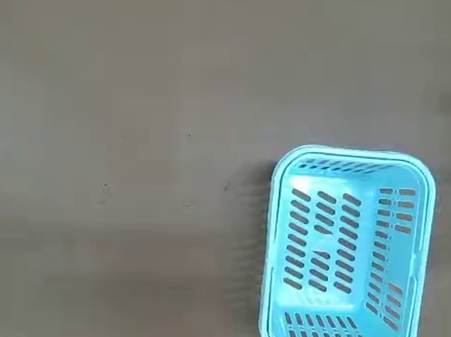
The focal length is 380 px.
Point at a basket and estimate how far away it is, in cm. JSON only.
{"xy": [349, 257], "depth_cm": 60.7}
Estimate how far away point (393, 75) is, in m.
0.591
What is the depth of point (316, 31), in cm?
58.4
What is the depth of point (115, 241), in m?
0.611
